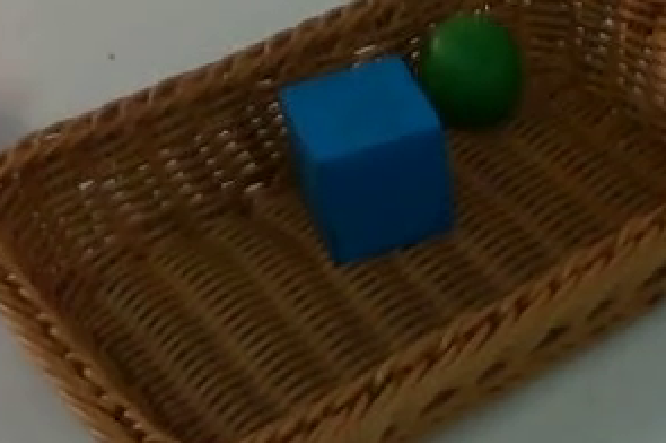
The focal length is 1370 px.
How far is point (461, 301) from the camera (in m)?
0.51
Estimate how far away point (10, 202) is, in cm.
50.0
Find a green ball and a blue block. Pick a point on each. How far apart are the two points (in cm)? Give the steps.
Green ball: at (472, 57), depth ~ 55.3 cm
Blue block: at (369, 139), depth ~ 49.1 cm
Offset in the image plane ~ 5.9 cm
Depth offset = 55.3 - 49.1 = 6.2 cm
Total distance = sqrt(offset in the image plane**2 + depth offset**2) = sqrt(5.9**2 + 6.2**2) = 8.6 cm
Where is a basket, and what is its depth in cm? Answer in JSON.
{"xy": [143, 245], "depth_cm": 53.1}
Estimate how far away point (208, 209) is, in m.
0.54
